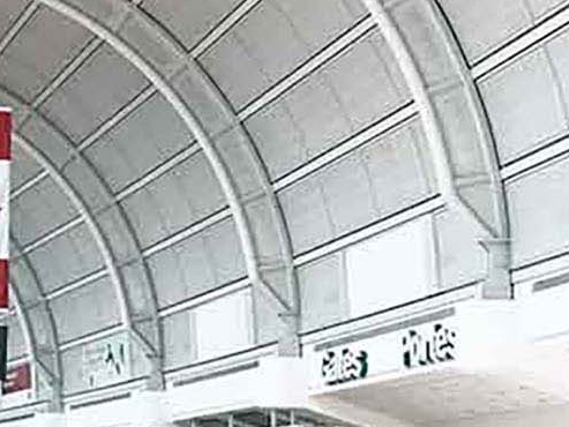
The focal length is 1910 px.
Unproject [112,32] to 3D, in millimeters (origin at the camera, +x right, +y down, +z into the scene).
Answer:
(-3321, -3488, 36784)

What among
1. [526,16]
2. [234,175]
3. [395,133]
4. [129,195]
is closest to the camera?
[526,16]

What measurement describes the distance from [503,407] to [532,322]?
7.73m

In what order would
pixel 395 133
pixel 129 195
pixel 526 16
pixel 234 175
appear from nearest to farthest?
1. pixel 526 16
2. pixel 395 133
3. pixel 234 175
4. pixel 129 195

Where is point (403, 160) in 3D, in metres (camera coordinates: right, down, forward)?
(2.05, -0.91, 33.11)

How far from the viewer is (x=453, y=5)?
1156 inches

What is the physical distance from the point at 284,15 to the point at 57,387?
2396cm

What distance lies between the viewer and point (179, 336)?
46.0 metres

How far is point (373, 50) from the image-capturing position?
31899mm

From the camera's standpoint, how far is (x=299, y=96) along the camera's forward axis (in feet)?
115

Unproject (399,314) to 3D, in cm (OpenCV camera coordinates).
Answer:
(207, 181, 3430)

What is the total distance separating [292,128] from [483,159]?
6674 mm

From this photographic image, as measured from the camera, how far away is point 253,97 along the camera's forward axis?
121 ft

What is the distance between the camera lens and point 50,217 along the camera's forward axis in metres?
51.5

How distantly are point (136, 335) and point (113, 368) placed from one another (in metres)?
2.86

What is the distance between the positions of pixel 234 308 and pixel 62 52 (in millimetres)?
6811

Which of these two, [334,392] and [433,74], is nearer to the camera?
[433,74]

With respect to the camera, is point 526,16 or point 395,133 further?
point 395,133

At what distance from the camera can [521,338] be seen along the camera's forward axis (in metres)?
28.7

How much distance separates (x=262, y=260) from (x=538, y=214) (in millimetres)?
10952

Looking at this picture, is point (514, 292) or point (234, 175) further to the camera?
point (234, 175)

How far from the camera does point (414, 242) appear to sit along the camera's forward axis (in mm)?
33523

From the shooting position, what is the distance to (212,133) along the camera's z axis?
125ft
